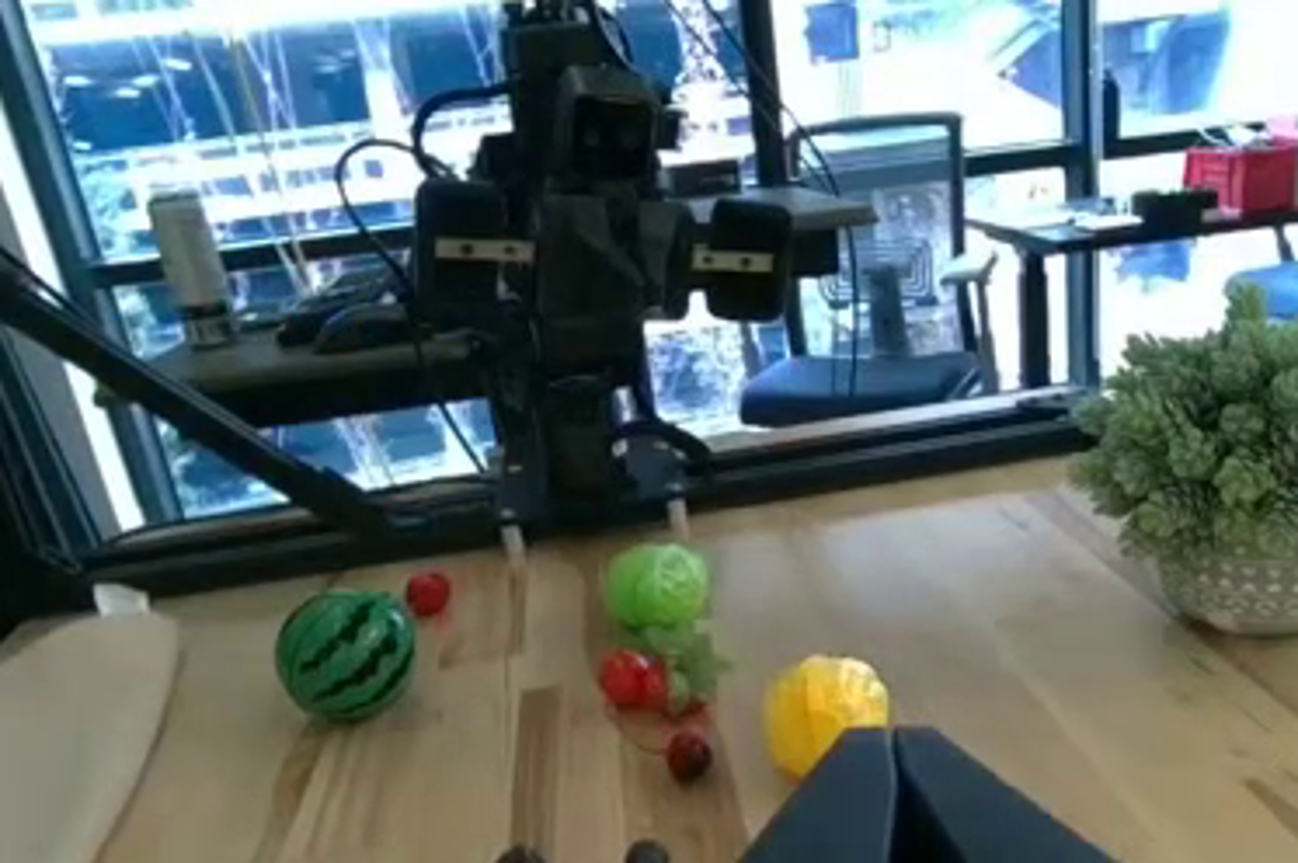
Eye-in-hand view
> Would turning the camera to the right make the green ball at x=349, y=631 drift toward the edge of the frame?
yes
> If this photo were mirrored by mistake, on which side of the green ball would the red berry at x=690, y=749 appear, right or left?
left
